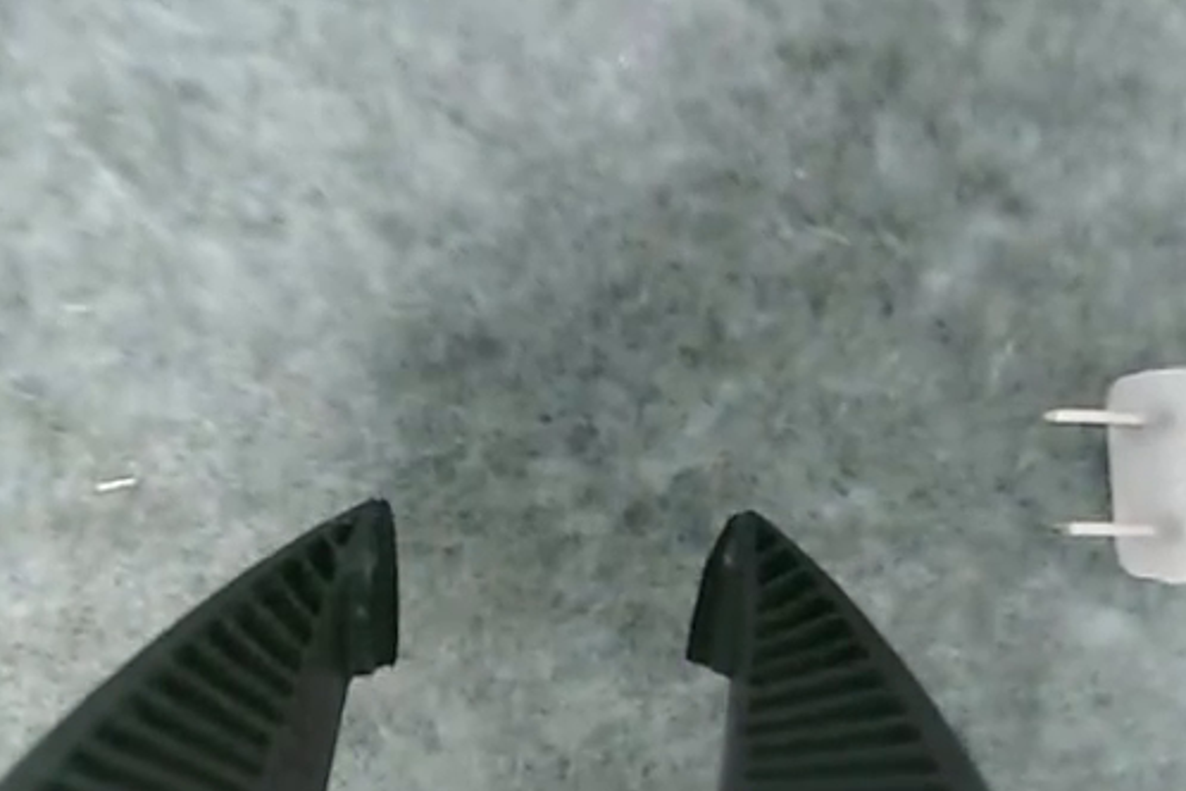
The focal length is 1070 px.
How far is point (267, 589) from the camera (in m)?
0.11
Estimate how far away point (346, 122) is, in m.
0.13
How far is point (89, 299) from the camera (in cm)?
13.4
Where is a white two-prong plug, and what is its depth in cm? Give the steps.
Pixel: (1163, 475)
Edges: (1135, 375), (1135, 575)
Span in the image = 575 - 375 = 200 px
Real span ~ 2.4 cm
Distance from the camera = focal length * real span / span in the image = 1070 * 2.4 / 200 = 12.8 cm
